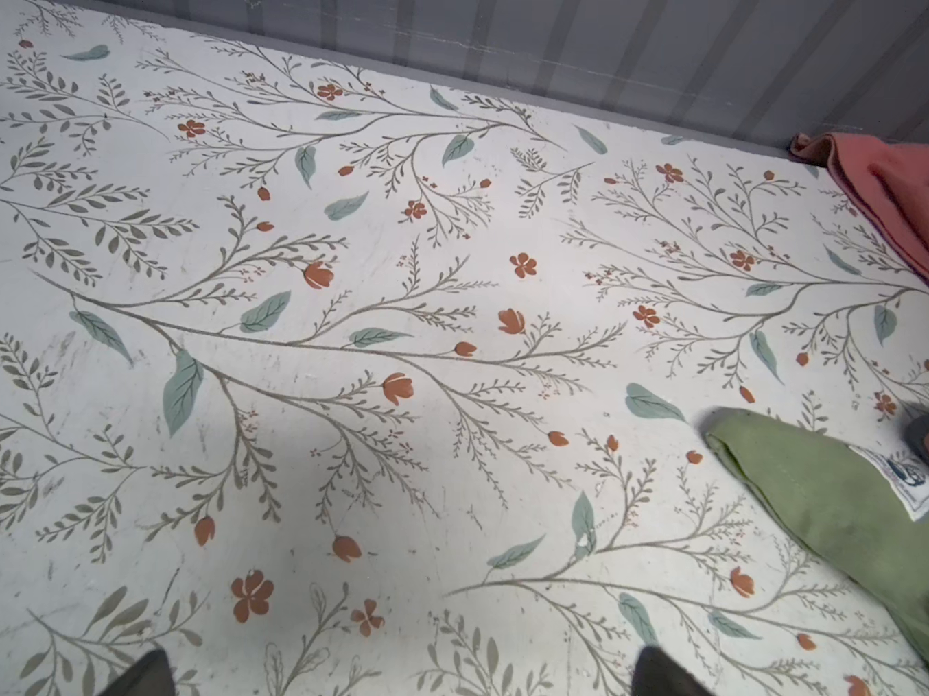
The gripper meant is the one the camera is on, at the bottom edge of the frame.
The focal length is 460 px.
Question: How far off is the white label at [906, 472] from whoever took this picture?
[a] 22.1cm
[b] 40.2cm
Answer: a

Question: Is the white label at [906, 472] located at the right of the gripper, in this picture?
[a] No
[b] Yes
Answer: b

